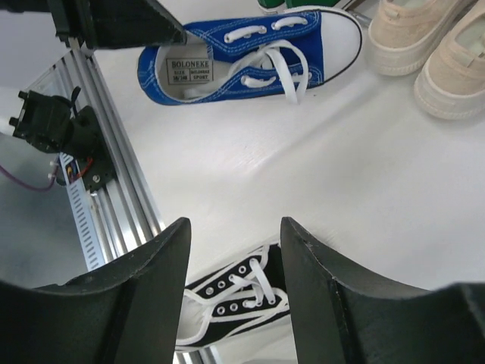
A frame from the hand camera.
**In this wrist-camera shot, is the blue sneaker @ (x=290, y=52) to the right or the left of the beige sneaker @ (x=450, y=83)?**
left

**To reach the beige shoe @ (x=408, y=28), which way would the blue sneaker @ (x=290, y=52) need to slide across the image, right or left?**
right

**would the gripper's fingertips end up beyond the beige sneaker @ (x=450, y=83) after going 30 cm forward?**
yes

